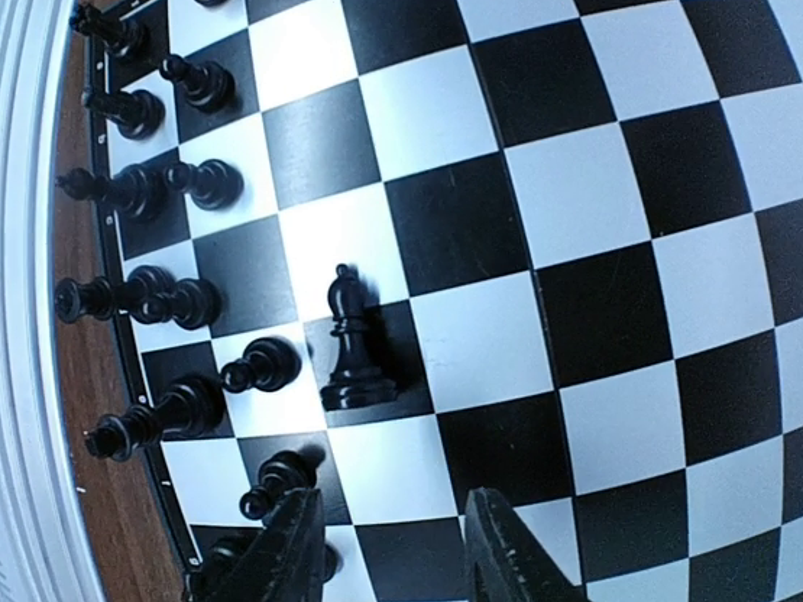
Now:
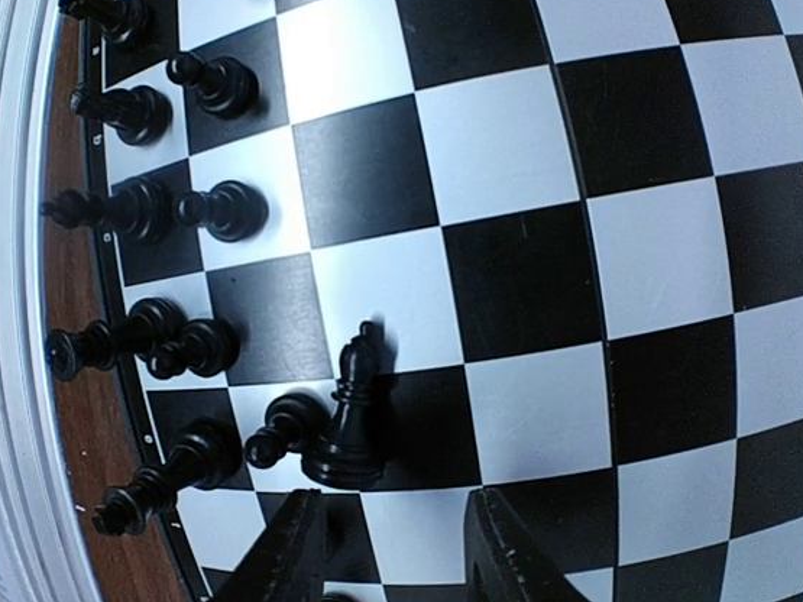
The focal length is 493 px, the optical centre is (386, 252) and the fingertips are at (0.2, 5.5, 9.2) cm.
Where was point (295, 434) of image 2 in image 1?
[266, 370]
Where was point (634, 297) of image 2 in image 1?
[555, 230]
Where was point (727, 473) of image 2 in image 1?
[670, 396]
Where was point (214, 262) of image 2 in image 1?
[199, 230]
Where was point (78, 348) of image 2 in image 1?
[83, 296]
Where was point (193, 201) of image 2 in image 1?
[180, 170]
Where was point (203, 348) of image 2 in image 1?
[189, 301]
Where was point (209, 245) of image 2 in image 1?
[194, 215]
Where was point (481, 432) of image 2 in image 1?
[429, 362]
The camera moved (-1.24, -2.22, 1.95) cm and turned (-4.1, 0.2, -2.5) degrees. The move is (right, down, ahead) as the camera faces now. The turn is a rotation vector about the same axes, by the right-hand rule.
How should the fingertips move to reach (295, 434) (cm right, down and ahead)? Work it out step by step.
In image 1: (266, 370)
Lens distortion: small
Corrected for the turn = (266, 370) rotated by (4.1, -0.2, 2.5) degrees = (262, 328)
Disparity in y = 328 - 434 = -106 px
Pixels from centre = 328 - 252 = 76 px
Depth = (focal length · move down - pixels from centre · move ahead) / disparity = (493 · (-2.22) - 76 · 1.95) / (-106) = (-1094.46 - 148.2) / (-106) = -1242.66 / (-106) = 11.7 cm
Right of the camera ≈ -2.3 cm
Down from the camera ≈ 4.6 cm
From the fingertips = (right, down, depth) - fingertips = (-2.3, 4.6, 11.7) - (0.2, 5.5, 9.2) = (-2.5, -0.9, 2.5) cm
Between the fingers? no
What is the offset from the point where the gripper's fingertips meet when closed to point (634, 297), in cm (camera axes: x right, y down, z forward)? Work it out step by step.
In image 1: (555, 230)
Lens distortion: large, but it has little effect on this depth
Corrected for the turn = (555, 230) rotated by (4.1, -0.2, 2.5) degrees = (556, 202)
Disparity in y = 202 - 297 = -95 px
Pixels from centre = 202 - 252 = -50 px
Depth = (focal length · move down - pixels from centre · move ahead) / disparity = (493 · (-2.22) - (-50) · 1.95) / (-95) = (-1094.46 - (-97.5)) / (-95) = -996.96 / (-95) = 10.5 cm
Right of the camera ≈ 5.8 cm
Down from the camera ≈ 1.0 cm
From the fingertips = (right, down, depth) - fingertips = (5.8, 1.0, 10.5) - (0.2, 5.5, 9.2) = (5.6, -4.5, 1.3) cm
Between the fingers? no
